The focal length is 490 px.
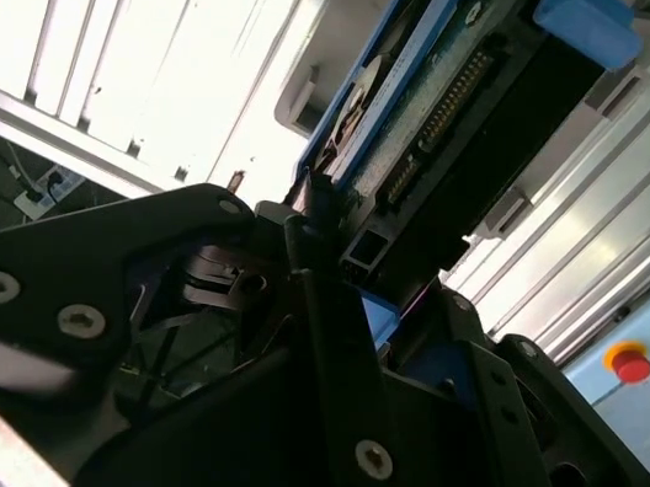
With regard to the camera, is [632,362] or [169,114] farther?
[632,362]

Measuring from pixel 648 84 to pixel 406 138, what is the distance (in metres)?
0.330

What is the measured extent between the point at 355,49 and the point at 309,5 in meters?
0.042

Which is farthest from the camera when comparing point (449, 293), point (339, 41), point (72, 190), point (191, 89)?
point (72, 190)

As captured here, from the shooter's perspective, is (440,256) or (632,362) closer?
(440,256)

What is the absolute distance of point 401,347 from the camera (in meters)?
0.127

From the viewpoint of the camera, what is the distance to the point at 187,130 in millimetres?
373

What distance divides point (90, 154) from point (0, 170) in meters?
1.137

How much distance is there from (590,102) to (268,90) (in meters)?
0.224

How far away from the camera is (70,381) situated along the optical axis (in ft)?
0.205

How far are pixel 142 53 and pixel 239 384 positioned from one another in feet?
1.094

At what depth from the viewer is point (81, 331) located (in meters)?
0.066

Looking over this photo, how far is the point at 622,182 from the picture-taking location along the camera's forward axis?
1.270ft

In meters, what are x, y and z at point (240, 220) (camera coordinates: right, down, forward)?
(-0.018, -0.005, 0.107)

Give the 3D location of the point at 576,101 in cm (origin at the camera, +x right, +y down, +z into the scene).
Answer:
(5.0, -2.8, 9.6)

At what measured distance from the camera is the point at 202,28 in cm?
33.6

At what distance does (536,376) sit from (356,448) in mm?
65

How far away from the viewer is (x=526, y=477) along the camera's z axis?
73mm

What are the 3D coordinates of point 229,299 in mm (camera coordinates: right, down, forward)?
(-21, 12, 108)

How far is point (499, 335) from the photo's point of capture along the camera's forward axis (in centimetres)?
47.1

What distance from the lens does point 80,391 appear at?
0.064 m

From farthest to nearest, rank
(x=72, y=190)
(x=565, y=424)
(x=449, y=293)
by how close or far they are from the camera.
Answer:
(x=72, y=190) > (x=449, y=293) > (x=565, y=424)

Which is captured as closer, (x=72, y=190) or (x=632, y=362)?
(x=632, y=362)
